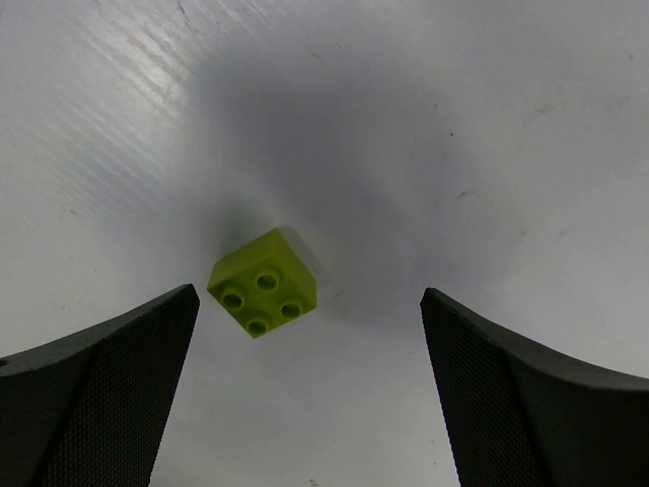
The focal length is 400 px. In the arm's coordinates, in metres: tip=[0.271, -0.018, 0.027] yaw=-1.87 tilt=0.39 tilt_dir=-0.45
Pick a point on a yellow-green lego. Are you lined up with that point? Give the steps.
Yellow-green lego: pixel (262, 283)
Spot straight below the gripper: (306, 281)
Offset right in the picture ≈ -0.018 m
Offset up in the picture ≈ 0.003 m
Picture right, in the arm's axes = (cos(yaw), sin(yaw)) = (cos(-1.87), sin(-1.87)) = (-0.295, -0.956)
Picture up, in the arm's axes = (-sin(yaw), cos(yaw)) = (0.956, -0.295)
Move = offset right × picture right + offset up × picture up = -0.018 × (-0.295, -0.956) + 0.003 × (0.956, -0.295) = (0.008, 0.016) m
Target = tip + move = (0.271, -0.018) + (0.008, 0.016) = (0.279, -0.002) m
Distance to move = √(0.008² + 0.016²) = 0.018 m
Lined up (within 0.02 m)? 0.018 < 0.02, so yes
